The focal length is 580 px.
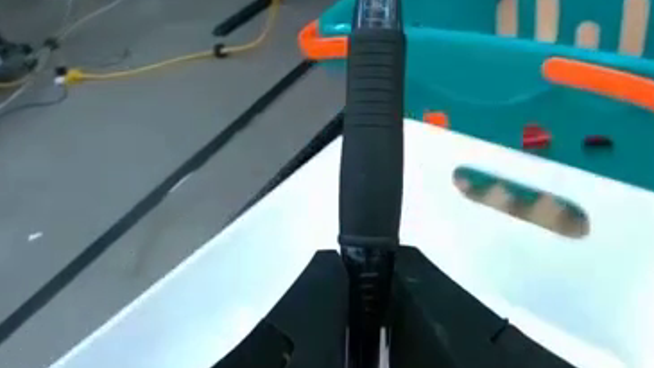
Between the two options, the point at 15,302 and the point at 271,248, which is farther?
the point at 15,302

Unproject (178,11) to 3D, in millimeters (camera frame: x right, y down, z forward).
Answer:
(-790, -911, 3037)

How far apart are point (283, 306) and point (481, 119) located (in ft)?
0.691

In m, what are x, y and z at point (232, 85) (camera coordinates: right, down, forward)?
(-0.373, -0.385, 2.256)

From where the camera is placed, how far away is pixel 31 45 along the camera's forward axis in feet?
10.277

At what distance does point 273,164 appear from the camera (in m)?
1.795

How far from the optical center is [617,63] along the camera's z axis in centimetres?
21.6

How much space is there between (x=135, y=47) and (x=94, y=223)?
1.296 metres

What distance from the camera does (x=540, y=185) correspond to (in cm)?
21.3

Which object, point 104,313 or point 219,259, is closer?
point 219,259

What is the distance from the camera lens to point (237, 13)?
279.0 centimetres

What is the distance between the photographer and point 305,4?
271.1 cm

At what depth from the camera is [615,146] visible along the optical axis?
0.802 ft

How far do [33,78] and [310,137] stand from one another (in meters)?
1.719

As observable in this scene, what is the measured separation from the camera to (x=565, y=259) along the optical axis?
22.2 cm

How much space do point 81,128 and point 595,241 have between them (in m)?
2.341

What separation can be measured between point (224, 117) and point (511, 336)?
206.5cm

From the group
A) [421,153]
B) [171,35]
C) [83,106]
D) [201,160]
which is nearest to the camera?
[421,153]

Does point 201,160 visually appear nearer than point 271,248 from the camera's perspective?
No

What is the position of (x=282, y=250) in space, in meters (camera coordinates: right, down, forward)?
(-0.018, 0.026, 0.228)

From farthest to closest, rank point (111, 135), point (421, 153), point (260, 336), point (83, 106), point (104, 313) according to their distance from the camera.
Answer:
1. point (83, 106)
2. point (111, 135)
3. point (104, 313)
4. point (421, 153)
5. point (260, 336)

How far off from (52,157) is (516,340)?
7.632ft

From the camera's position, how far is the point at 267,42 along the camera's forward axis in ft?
8.156
